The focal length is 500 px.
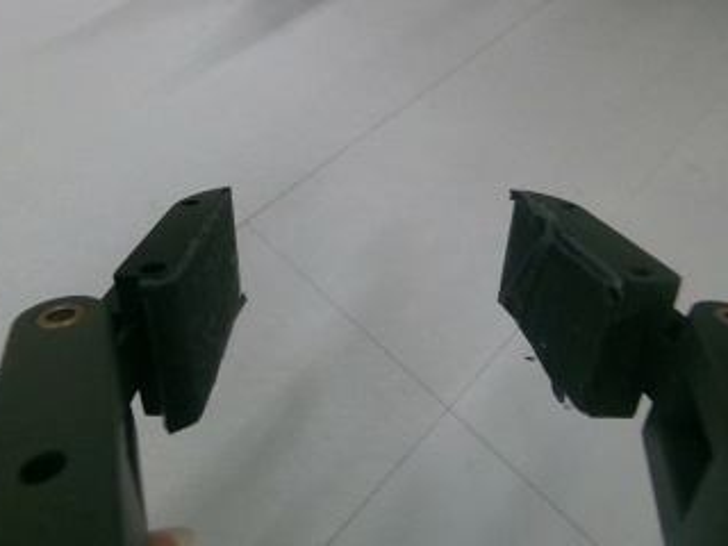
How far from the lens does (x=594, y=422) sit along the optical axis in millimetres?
147

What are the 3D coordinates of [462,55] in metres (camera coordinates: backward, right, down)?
(-0.227, 0.045, -0.099)

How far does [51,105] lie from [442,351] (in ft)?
0.60

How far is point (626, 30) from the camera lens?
24.5 cm

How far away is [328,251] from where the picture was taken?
17.0cm

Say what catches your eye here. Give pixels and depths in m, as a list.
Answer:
- white tabletop (365, 228): 0.176 m

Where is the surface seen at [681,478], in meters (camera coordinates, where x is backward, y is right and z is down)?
(-0.068, 0.043, 0.028)

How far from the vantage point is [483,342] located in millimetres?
157

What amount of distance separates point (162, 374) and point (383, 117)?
153 millimetres

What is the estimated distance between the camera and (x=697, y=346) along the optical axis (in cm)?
7.1

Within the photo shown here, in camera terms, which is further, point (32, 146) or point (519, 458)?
point (32, 146)

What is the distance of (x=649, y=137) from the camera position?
0.21 meters

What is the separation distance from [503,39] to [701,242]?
12.5cm

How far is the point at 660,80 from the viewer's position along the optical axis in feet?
0.75

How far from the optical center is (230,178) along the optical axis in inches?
7.20

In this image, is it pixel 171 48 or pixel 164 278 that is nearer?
pixel 164 278

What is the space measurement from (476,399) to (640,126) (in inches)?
5.66

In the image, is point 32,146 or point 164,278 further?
point 32,146
